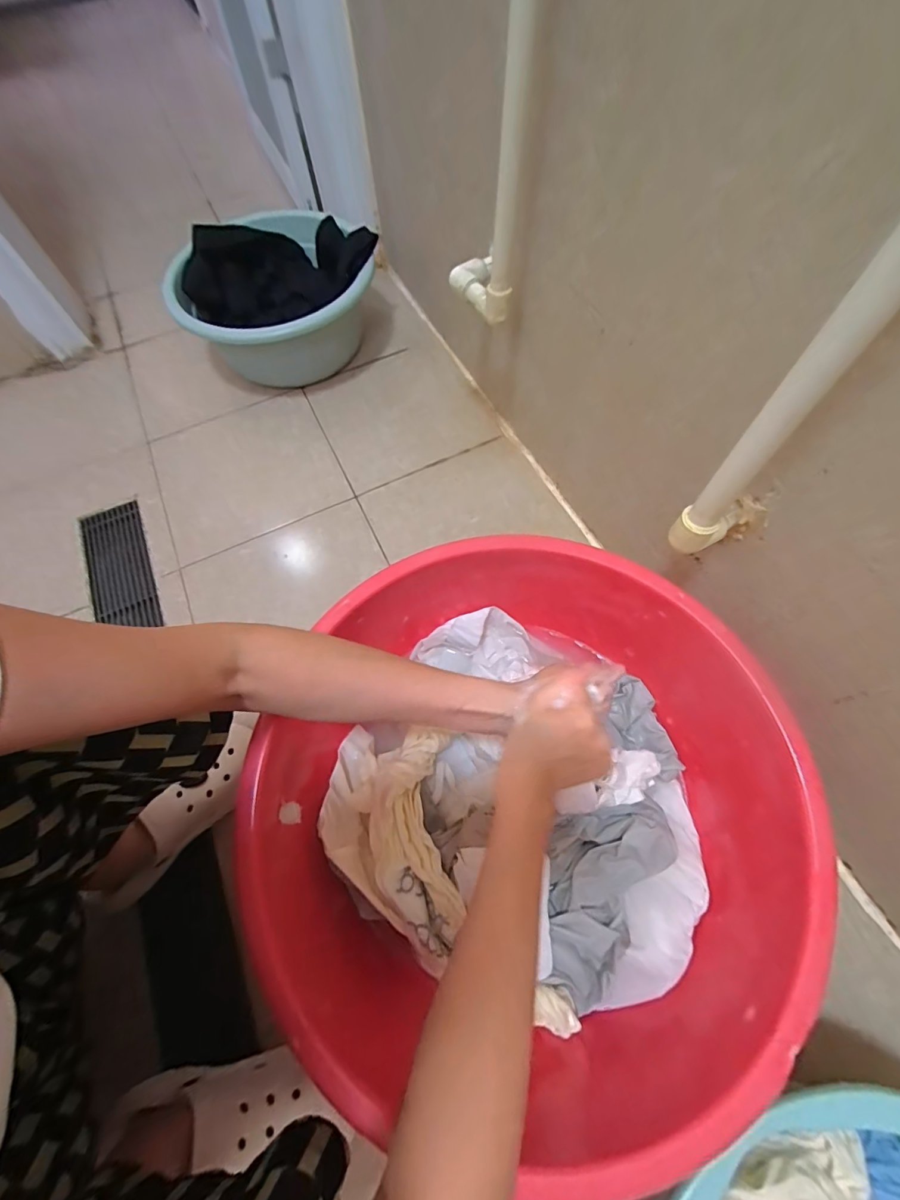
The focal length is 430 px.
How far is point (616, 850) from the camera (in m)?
0.415
